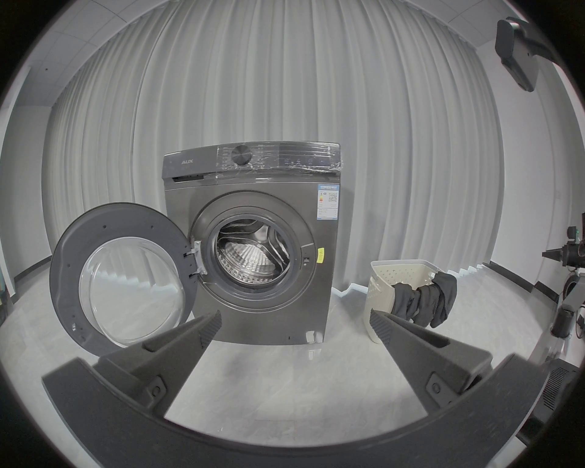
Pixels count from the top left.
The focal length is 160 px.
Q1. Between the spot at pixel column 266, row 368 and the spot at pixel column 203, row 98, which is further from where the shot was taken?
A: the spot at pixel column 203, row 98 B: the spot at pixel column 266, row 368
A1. A

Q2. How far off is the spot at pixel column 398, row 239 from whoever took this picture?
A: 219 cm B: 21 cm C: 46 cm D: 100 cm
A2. D

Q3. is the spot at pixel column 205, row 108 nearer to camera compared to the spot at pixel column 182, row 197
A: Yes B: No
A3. B

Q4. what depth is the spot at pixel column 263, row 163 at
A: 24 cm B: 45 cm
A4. B

